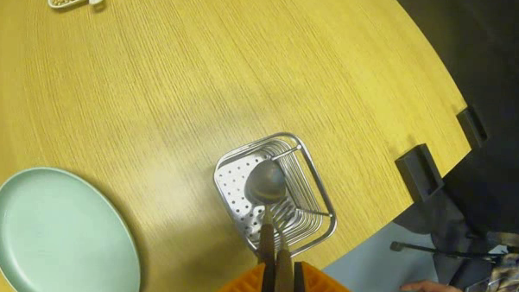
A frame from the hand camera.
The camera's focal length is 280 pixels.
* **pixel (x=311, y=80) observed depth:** 0.36 metres
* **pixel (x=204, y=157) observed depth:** 0.30 metres
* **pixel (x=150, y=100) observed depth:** 0.30 metres
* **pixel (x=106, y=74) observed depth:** 0.30 metres
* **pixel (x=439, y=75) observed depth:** 0.43 metres
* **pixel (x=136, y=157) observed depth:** 0.28 metres
